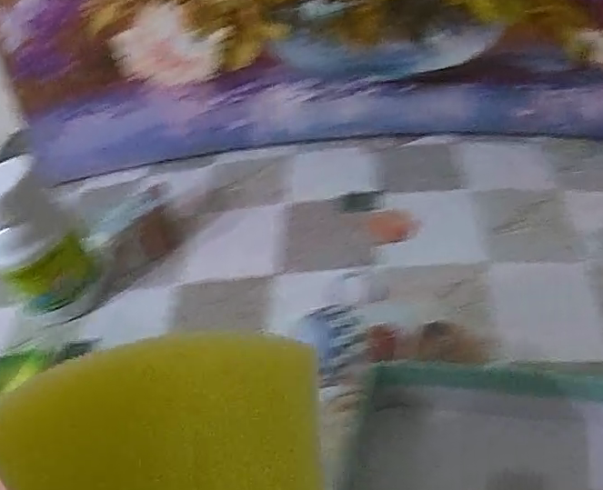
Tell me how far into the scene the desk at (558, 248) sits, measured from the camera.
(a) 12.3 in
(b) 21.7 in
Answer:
(a)
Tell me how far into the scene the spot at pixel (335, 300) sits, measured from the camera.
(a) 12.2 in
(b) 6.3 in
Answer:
(a)
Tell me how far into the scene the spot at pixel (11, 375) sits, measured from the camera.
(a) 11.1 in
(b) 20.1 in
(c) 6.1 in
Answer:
(a)
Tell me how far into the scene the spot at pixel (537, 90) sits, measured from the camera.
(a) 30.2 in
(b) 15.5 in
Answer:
(b)
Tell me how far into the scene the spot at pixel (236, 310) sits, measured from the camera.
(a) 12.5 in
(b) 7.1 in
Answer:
(a)
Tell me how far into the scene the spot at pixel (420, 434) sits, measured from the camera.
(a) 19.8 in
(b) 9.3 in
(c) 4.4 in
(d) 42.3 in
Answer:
(b)
